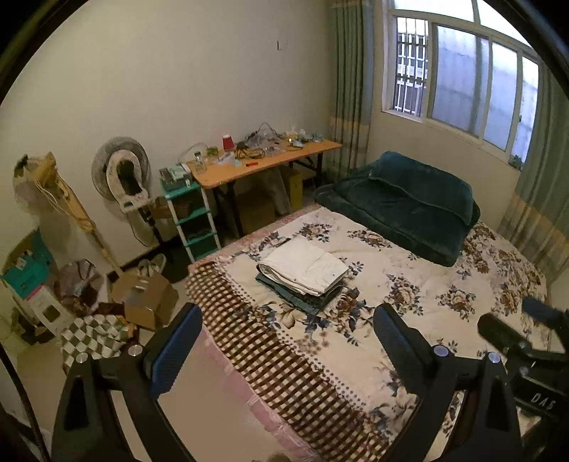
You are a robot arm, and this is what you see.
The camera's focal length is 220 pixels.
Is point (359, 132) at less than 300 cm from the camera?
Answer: Yes
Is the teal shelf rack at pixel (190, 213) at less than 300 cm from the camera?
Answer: Yes
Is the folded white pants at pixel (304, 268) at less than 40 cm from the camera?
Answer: No
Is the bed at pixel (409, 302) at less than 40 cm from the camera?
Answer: No
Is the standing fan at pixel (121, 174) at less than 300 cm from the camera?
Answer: Yes
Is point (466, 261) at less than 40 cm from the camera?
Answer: No
